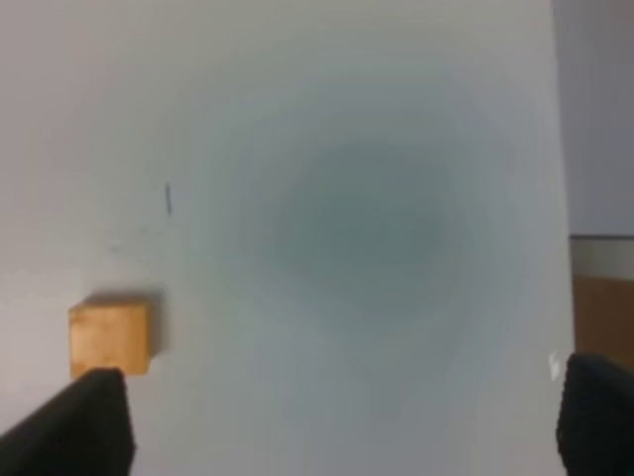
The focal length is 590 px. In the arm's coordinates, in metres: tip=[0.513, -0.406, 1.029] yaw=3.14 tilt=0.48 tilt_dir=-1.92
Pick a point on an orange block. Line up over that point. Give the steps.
Orange block: pixel (109, 332)
Spot straight below the gripper: (248, 315)
Gap right in the image ~ -0.083 m
Gap up in the image ~ -0.007 m
Image right, in the arm's axes = (cos(yaw), sin(yaw)) = (cos(3.14), sin(3.14)) = (-1.000, 0.002)
Image up, in the arm's axes = (-sin(yaw), cos(yaw)) = (-0.002, -1.000)
Move = gap right * image right + gap up * image up = -0.083 * (-1.000, 0.002) + (-0.007) * (-0.002, -1.000) = (0.083, 0.007) m
Goal = tip + move = (0.513, -0.406) + (0.083, 0.007) = (0.596, -0.399) m
Length of the move = sqrt(0.083**2 + 0.007**2) = 0.083 m
Lined up already (within 0.02 m)? 0.083 >= 0.02, so no
